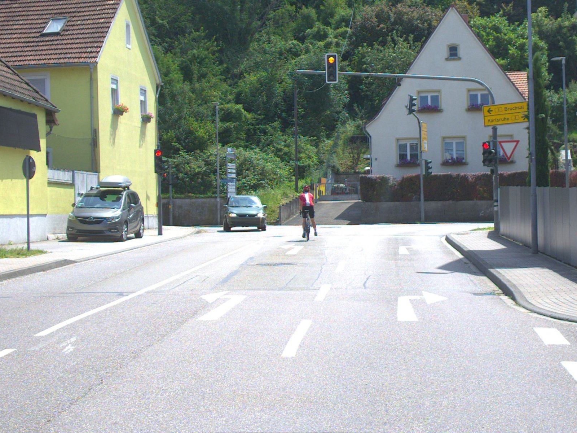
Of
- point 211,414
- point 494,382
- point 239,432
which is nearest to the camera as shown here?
point 239,432

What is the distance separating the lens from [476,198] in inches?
2496

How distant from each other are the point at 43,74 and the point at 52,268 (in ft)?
68.6

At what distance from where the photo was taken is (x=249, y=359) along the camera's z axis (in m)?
11.4

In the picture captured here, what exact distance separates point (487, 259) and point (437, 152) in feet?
143

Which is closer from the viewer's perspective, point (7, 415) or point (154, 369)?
point (7, 415)

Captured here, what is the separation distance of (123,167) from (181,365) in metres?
35.3

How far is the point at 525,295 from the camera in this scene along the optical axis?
18.1 meters

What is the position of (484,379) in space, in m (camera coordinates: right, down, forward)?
(1.61, 1.33, 10.19)

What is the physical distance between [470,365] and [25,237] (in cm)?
2651

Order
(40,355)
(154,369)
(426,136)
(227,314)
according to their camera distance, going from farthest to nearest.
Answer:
(426,136) > (227,314) > (40,355) > (154,369)

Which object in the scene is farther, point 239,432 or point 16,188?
point 16,188

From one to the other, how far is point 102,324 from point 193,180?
53546 mm

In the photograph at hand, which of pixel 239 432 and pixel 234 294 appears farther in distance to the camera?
pixel 234 294

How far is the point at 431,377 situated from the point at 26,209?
2715 centimetres

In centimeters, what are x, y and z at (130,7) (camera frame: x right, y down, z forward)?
(-601, -789, 4680)

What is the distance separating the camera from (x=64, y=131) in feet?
147

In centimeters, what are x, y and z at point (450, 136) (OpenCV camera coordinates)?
(901, -440, 6889)

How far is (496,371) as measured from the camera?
35.5 feet

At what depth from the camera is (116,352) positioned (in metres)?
12.1

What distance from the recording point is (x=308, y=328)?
14.1m

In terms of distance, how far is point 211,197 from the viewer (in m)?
66.4

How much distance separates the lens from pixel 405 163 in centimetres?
6921
